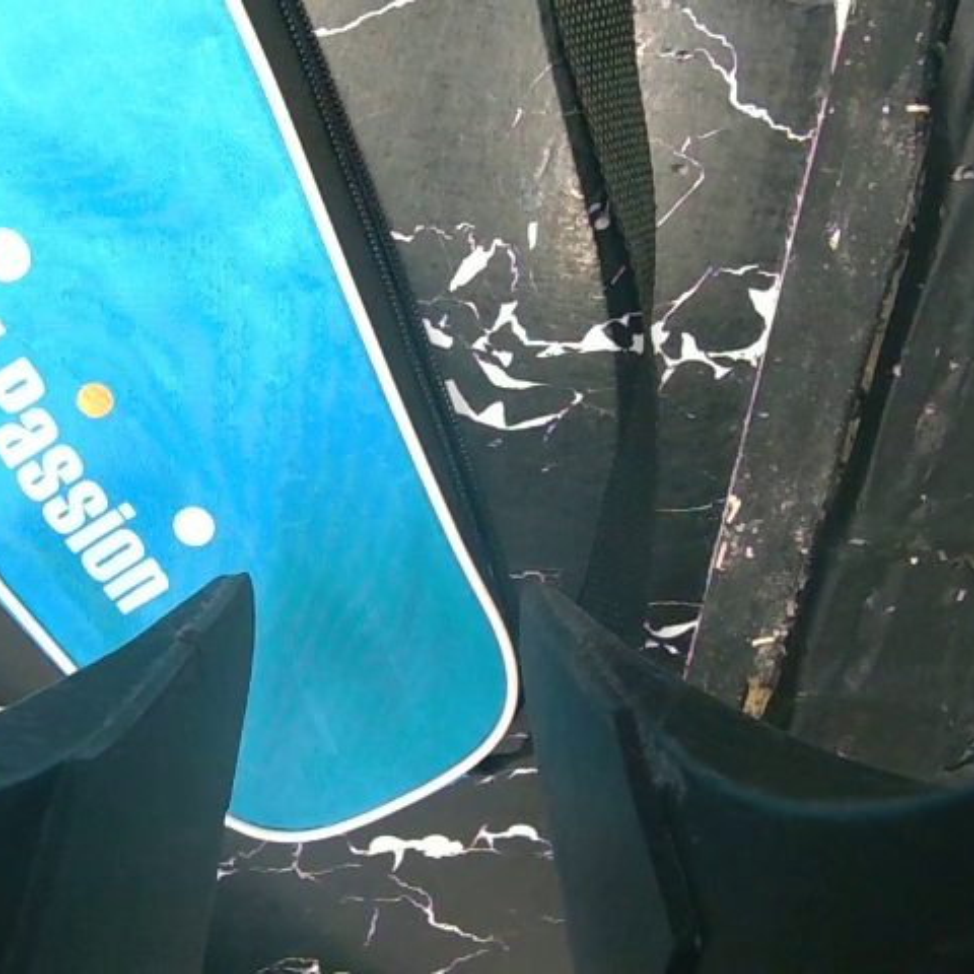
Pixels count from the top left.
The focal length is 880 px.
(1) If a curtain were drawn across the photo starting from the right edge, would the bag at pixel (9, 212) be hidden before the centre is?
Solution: No.
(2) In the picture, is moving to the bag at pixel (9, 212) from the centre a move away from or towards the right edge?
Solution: Away from.
